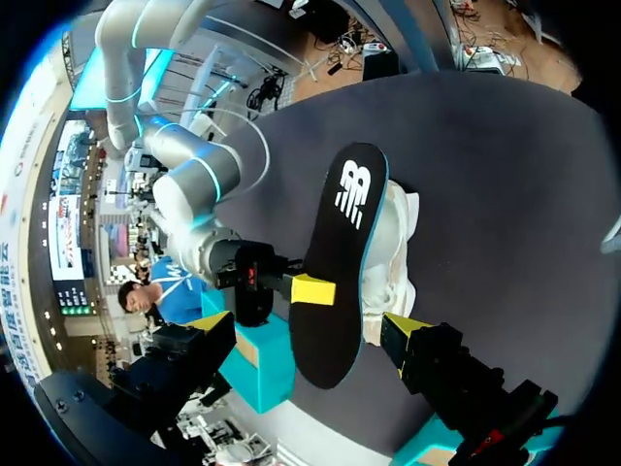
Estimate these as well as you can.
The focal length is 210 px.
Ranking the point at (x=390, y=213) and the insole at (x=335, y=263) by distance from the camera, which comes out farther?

The point at (x=390, y=213) is the more distant one.

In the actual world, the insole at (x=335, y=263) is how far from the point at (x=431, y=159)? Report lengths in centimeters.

Roughly 27.8 cm in a straight line.

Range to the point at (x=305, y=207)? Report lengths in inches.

It's roughly 19.7 in from the lens.

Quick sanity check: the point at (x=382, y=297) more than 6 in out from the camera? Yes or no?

yes

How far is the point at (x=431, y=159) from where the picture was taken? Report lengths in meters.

Its depth is about 0.299 m.

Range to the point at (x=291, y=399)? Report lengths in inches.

21.5 in.

